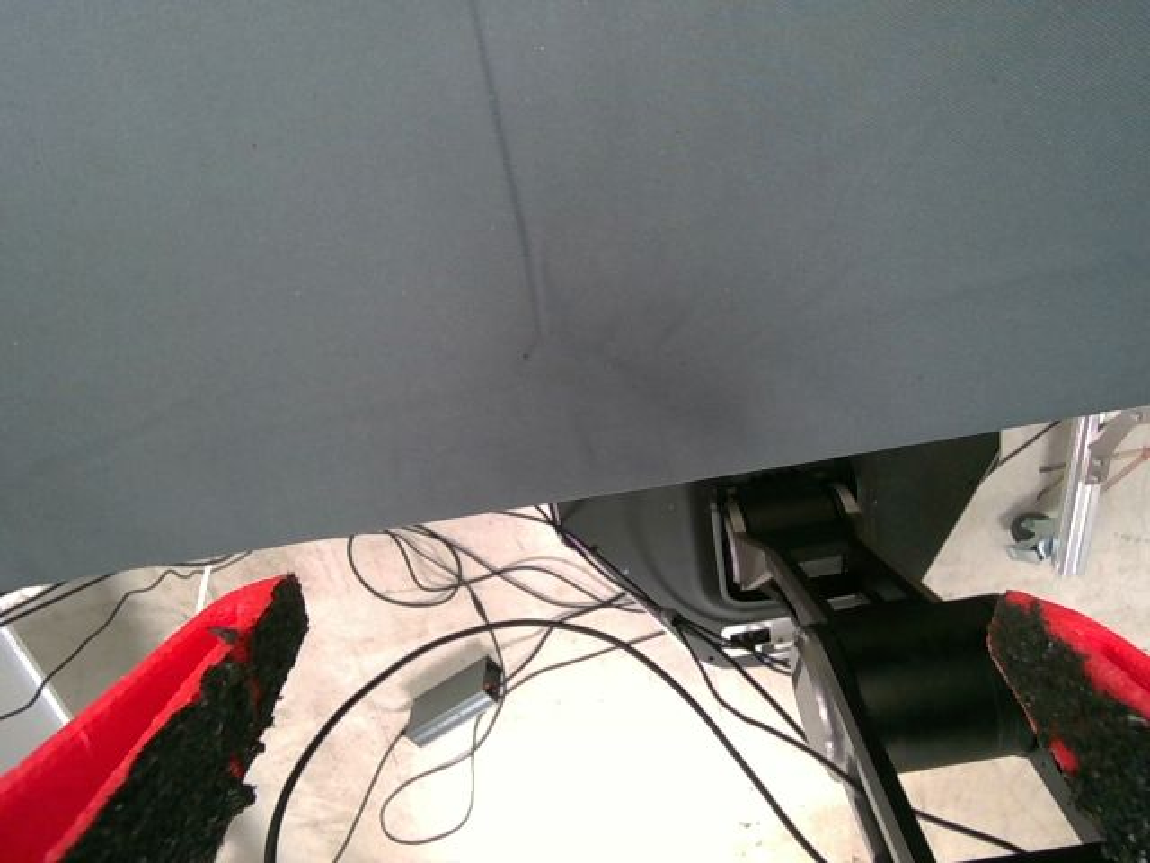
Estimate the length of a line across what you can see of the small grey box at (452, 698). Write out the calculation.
Actual size ≈ 10.5 cm
Endpoints: (442, 681), (464, 720)
Size in pixels = √((464 − 442)² + (720 − 681)²) = 45 px
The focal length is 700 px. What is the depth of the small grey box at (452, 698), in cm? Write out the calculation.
Distance from the camera = focal length × actual size / size in pixels = 700 × 10.5 / 45 = 163.3 cm
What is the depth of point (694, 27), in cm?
23.0
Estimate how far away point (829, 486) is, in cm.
100.4
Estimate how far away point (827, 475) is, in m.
1.019
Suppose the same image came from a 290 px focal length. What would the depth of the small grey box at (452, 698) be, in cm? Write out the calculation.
Distance from the camera = focal length × actual size / size in pixels = 290 × 10.5 / 45 = 67.7 cm
